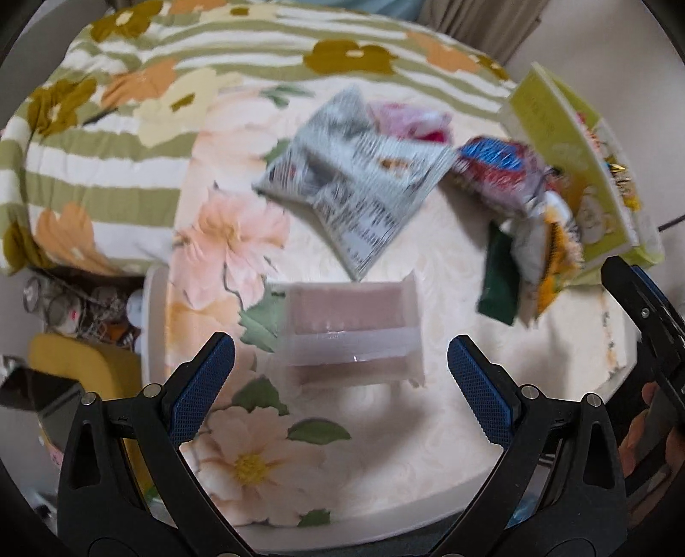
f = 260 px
Report the point-to-point distance between the surface at (194, 61) and the surface at (224, 177).
Roughly 62.7 cm in a straight line.

what's the real distance the surface at (423, 309) to the surface at (299, 403)
Around 11.7 cm, point to point.

depth of the surface at (290, 246)
The camera is 19.3 cm from the surface at (290, 246).

